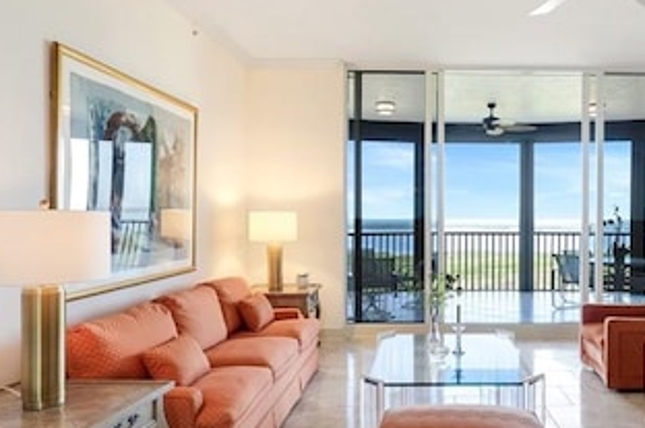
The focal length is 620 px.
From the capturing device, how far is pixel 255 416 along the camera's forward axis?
11.0 ft

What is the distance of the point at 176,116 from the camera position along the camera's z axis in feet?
16.2

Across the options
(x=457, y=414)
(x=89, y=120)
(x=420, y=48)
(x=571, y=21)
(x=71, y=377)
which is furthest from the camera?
(x=420, y=48)

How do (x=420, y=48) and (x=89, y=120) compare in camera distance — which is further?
(x=420, y=48)

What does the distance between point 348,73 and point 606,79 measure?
2925 millimetres

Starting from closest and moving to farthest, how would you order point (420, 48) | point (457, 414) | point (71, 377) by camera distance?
point (457, 414)
point (71, 377)
point (420, 48)

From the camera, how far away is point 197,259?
216 inches

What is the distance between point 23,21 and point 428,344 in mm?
3052

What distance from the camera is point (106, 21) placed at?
4.00 metres

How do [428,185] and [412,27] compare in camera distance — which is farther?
[428,185]

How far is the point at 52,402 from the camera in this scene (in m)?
2.55

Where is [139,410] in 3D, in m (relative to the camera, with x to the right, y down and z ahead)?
(-0.71, 0.80, 2.67)

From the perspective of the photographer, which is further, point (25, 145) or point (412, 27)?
point (412, 27)

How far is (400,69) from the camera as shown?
6761 mm

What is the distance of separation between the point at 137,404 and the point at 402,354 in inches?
81.0

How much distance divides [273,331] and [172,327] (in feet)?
3.49

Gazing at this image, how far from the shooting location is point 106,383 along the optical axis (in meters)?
2.86

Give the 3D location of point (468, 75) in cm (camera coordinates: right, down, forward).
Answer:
(166, -156, 674)

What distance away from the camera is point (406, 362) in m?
3.97

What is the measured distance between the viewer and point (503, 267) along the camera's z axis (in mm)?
9315

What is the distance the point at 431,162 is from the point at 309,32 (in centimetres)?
205

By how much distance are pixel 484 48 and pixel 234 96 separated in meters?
2.54

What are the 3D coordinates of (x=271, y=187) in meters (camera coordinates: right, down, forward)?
(-0.49, -0.29, 6.81)
